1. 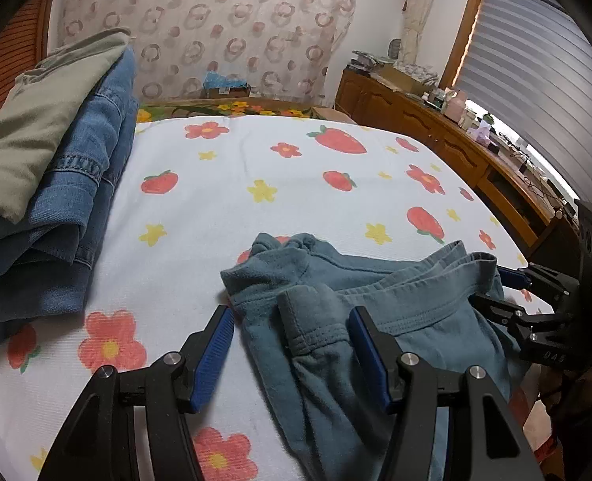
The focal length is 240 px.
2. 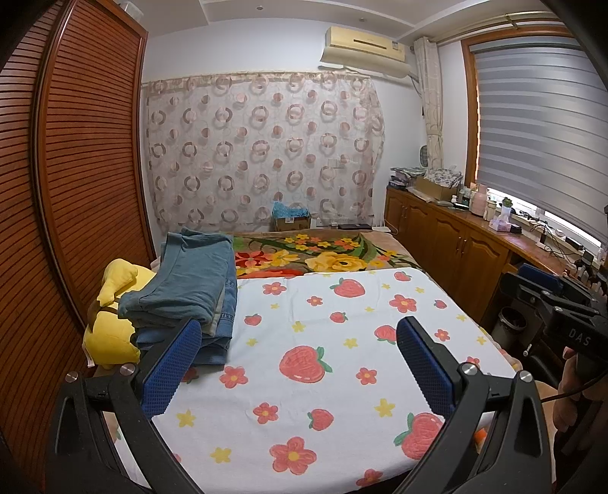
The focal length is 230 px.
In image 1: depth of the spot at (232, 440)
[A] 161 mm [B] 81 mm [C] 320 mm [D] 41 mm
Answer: [B] 81 mm
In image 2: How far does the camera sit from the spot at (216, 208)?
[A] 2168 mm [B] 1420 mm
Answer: [A] 2168 mm
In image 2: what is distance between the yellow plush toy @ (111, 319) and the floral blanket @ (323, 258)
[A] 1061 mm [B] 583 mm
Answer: [A] 1061 mm
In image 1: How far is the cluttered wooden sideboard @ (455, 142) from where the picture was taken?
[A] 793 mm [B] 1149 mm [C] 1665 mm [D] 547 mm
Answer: [B] 1149 mm
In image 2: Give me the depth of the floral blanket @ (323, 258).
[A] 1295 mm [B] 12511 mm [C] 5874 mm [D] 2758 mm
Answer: [A] 1295 mm
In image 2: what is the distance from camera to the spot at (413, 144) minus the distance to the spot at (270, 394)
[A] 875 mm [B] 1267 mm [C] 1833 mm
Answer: [C] 1833 mm
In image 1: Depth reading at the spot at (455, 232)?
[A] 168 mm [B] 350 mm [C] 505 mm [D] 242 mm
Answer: [D] 242 mm
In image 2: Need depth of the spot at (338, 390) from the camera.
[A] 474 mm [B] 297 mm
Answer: [B] 297 mm
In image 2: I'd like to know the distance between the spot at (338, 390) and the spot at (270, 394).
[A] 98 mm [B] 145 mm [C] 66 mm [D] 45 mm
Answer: [A] 98 mm
